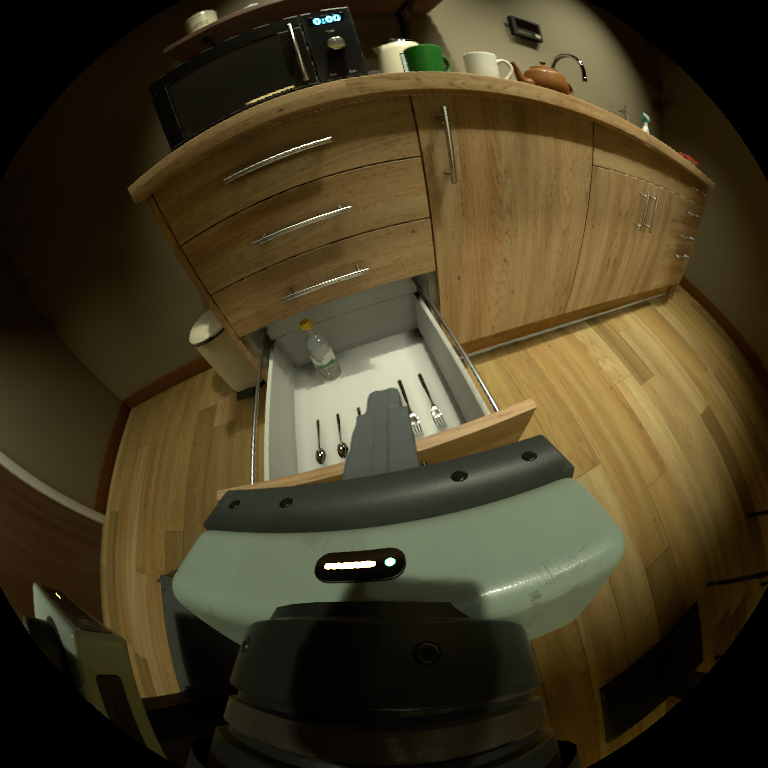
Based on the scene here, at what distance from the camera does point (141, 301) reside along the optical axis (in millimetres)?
869

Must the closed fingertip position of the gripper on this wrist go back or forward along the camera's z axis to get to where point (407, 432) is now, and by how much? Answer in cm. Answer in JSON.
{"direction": "back", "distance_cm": 6.9}

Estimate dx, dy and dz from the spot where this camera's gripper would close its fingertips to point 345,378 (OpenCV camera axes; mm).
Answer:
(-118, -31, 599)

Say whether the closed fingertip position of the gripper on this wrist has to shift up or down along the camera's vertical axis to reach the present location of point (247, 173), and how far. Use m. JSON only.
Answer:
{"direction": "up", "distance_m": 0.380}

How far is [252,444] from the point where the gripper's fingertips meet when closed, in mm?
399

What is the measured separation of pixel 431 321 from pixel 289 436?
477mm

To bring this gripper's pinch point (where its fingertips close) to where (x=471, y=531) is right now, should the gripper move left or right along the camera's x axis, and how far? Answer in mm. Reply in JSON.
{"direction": "right", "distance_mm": 16}

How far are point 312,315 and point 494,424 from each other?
1.928 feet

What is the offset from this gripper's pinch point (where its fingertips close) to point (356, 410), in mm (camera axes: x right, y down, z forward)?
(-77, 57, 521)

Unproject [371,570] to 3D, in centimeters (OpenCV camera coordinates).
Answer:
(-0.2, 3.6, 4.1)

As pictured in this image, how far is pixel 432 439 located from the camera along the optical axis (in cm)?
34.7

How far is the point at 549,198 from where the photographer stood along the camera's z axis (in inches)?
18.42

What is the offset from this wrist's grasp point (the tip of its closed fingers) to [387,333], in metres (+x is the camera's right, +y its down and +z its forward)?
(0.010, -0.180, 0.662)

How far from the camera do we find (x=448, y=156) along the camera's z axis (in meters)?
0.357

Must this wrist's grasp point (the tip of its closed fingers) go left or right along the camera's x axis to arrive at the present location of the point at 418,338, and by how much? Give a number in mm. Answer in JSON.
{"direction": "right", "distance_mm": 109}

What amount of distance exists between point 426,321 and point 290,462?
0.520 meters

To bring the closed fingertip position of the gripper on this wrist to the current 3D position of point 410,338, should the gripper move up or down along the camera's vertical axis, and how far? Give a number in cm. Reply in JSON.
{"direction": "up", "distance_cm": 16.2}

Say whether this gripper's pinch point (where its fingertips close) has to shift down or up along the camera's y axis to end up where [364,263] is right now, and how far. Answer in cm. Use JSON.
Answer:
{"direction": "up", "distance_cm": 28.7}

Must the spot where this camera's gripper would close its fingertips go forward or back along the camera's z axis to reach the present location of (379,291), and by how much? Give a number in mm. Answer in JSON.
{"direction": "forward", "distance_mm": 534}

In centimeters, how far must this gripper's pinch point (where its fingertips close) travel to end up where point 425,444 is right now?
18.1
